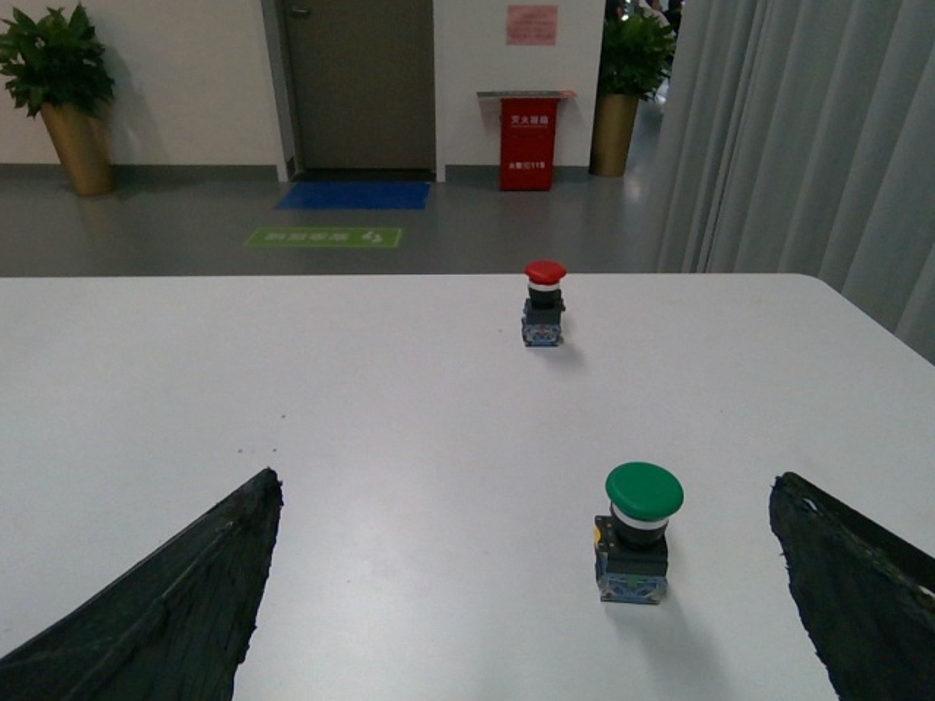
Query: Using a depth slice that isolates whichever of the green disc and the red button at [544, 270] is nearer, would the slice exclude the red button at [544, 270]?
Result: yes
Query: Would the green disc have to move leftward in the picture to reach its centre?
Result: yes
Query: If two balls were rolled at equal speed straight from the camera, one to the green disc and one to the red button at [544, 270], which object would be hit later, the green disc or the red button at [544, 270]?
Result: the red button
